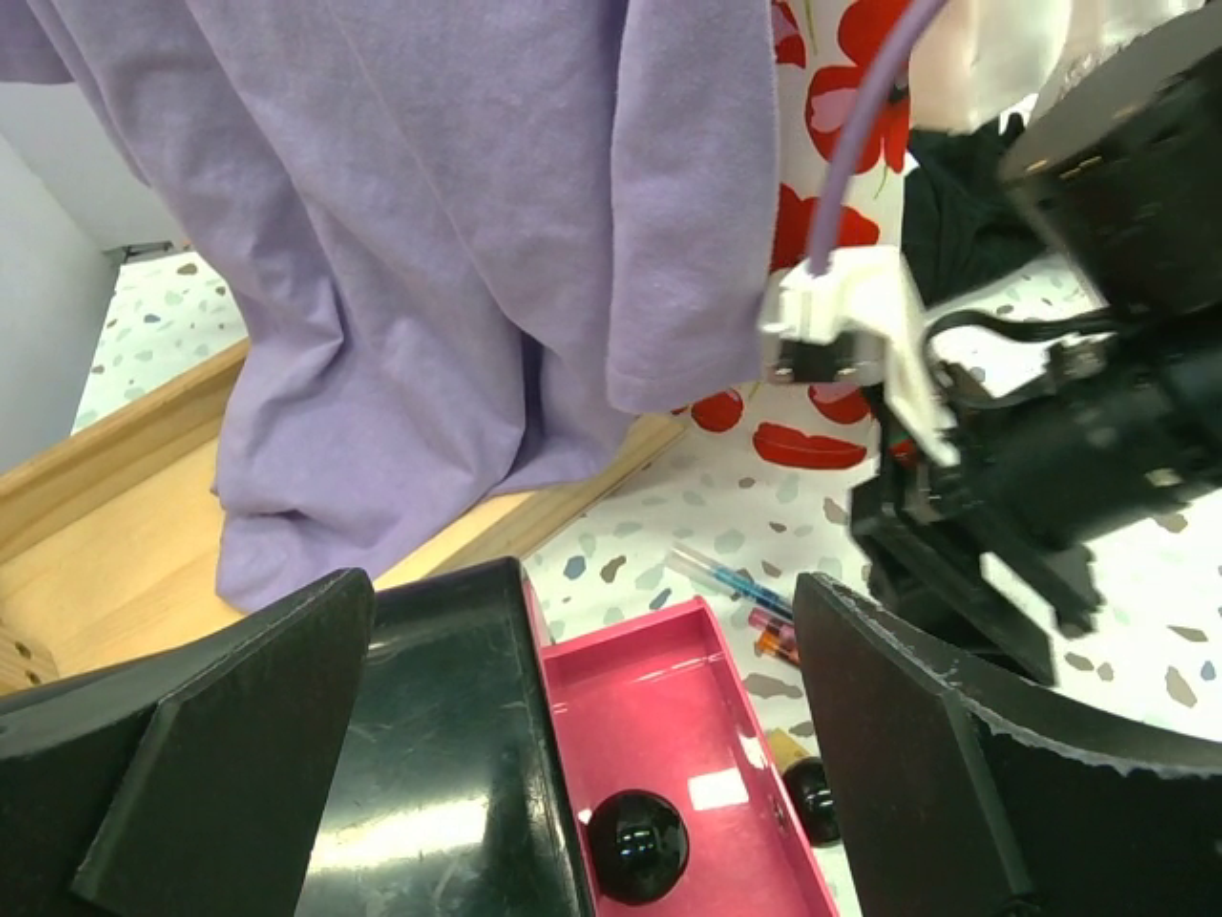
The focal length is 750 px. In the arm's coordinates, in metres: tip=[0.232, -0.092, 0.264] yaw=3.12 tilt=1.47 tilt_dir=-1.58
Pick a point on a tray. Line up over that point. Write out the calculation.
Tray: at (652, 711)
Spot straight below the gripper: (642, 791)
Error right in the image ≈ 0.005 m
Error up in the image ≈ 0.030 m
Image right, in the arm's axes = (cos(yaw), sin(yaw)) = (cos(3.12), sin(3.12)) = (-1.000, 0.022)
Image up, in the arm's axes = (-sin(yaw), cos(yaw)) = (-0.022, -1.000)
Move = error right × image right + error up × image up = 0.005 × (-1.000, 0.022) + 0.030 × (-0.022, -1.000) = (-0.006, -0.030) m
Goal = tip + move = (0.232, -0.092) + (-0.006, -0.030) = (0.226, -0.122) m
Length of the move = √((-0.006)² + (-0.030)²) = 0.031 m
Lined up already (within 0.02 m)? 0.031 ≥ 0.02, so no
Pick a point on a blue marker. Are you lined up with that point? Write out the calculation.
Blue marker: at (684, 562)
Spot straight below the gripper: (642, 791)
Error right in the image ≈ 0.022 m
Error up in the image ≈ 0.139 m
Image right, in the arm's axes = (cos(yaw), sin(yaw)) = (cos(3.12), sin(3.12)) = (-1.000, 0.022)
Image up, in the arm's axes = (-sin(yaw), cos(yaw)) = (-0.022, -1.000)
Move = error right × image right + error up × image up = 0.022 × (-1.000, 0.022) + 0.139 × (-0.022, -1.000) = (-0.025, -0.139) m
Goal = tip + move = (0.232, -0.092) + (-0.025, -0.139) = (0.207, -0.231) m
Length of the move = √((-0.025)² + (-0.139)²) = 0.141 m
Lined up (within 0.02 m)? 0.141 ≥ 0.02, so no
